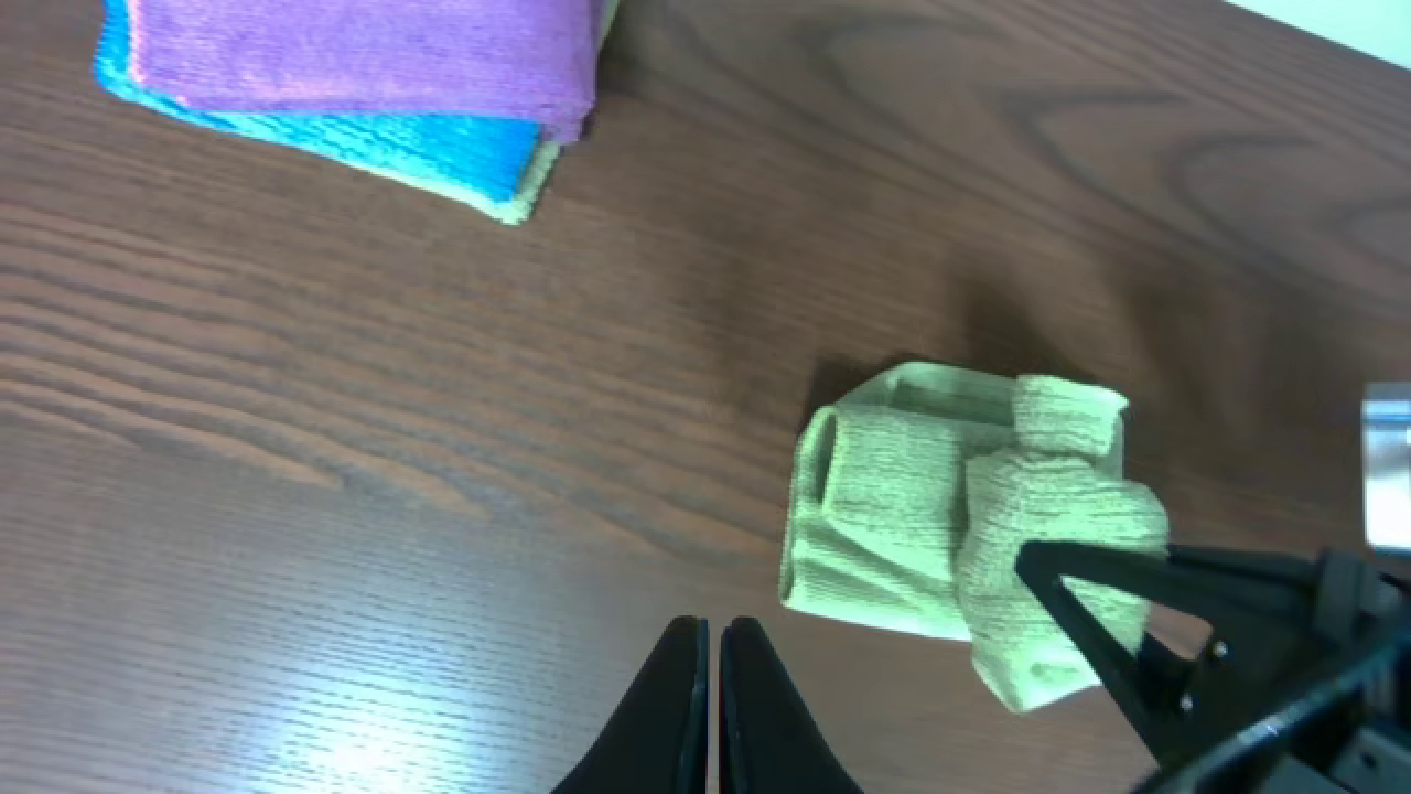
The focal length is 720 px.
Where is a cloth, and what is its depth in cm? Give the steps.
Location: (256, 56)
Endpoints: (133, 70), (594, 70)
Size in pixels = 594 - 133 = 461 px
Physical size ≈ 14.1 cm
Depth = focal length · physical size / size in pixels = 720 · 14.1 / 461 = 22.0 cm
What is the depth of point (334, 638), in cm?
27.9
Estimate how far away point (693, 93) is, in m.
0.328
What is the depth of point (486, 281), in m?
0.303
